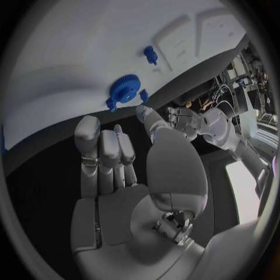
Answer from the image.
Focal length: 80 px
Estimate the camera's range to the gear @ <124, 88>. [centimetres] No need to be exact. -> 13 cm
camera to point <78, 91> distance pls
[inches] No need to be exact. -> 3 in
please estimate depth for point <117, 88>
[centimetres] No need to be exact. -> 12 cm
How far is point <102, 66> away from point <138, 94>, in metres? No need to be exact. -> 0.14 m
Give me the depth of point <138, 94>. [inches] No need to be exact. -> 8 in
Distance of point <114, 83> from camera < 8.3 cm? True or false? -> False
